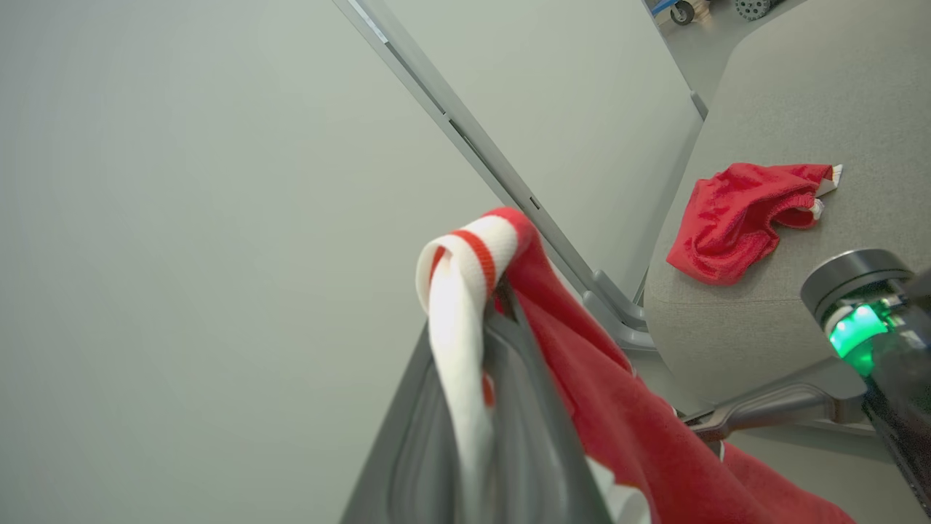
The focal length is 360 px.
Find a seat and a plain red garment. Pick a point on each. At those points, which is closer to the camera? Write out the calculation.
Seat: pixel (800, 88), depth ≈ 55.0 cm
Plain red garment: pixel (734, 217), depth ≈ 42.1 cm
Compare the depths: 42.1 < 55.0
Closer to the camera: plain red garment
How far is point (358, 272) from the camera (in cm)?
54.3
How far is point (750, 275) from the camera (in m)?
0.441
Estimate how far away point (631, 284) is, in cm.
90.7
